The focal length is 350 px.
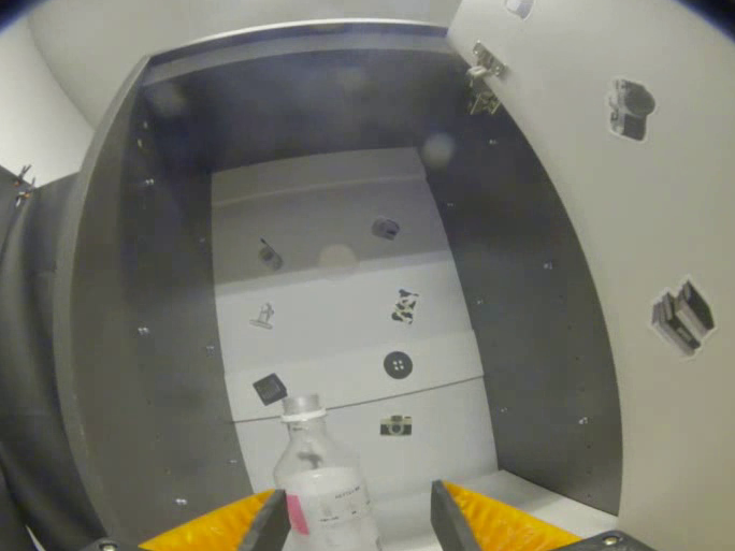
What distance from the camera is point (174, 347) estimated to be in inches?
12.07

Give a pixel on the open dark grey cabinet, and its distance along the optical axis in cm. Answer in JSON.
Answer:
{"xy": [157, 280], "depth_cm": 30.0}

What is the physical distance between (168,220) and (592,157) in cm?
42.3

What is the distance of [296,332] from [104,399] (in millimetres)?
325

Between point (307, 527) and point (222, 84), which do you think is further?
point (222, 84)

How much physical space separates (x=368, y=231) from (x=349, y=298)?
0.430 feet

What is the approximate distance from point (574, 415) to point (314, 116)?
1.759 ft

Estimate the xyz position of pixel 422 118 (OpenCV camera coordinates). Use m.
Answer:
(0.088, -0.288, 0.495)

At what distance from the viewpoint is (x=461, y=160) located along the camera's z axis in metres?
0.45

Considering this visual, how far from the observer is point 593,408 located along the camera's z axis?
24.0 cm

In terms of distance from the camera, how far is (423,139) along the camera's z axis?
0.56 meters

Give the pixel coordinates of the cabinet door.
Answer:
(694,205)

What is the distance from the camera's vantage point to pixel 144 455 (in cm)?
18.4

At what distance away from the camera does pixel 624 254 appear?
0.19m

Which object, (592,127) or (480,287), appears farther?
(480,287)

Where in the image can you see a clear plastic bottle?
[332, 517]

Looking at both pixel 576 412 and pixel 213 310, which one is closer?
pixel 576 412

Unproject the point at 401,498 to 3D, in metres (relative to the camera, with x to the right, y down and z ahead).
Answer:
(0.052, 0.362, 0.395)

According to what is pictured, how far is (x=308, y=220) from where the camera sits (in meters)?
0.55

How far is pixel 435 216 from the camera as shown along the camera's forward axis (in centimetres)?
57.3
